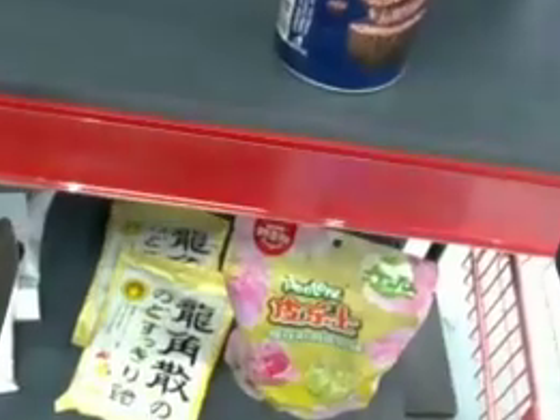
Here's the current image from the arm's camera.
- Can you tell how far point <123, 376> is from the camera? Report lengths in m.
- ~0.649 m
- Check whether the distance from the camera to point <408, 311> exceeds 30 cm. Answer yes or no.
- yes
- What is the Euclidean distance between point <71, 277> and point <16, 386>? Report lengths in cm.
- ~13.7 cm
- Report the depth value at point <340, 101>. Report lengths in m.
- ~0.334 m
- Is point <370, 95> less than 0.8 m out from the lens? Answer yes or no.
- yes
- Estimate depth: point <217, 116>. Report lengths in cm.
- ~31.7 cm
